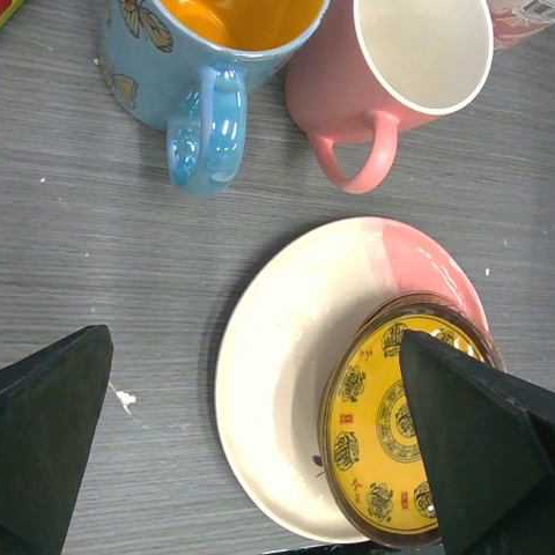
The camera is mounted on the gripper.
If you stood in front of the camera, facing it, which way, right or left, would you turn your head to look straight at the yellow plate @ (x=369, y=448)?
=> Left
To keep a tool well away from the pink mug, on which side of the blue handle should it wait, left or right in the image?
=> Left
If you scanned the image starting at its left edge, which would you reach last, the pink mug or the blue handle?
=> The pink mug
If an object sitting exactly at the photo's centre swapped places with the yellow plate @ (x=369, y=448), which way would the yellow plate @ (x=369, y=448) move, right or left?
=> Left
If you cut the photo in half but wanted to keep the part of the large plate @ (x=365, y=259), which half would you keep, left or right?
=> Right
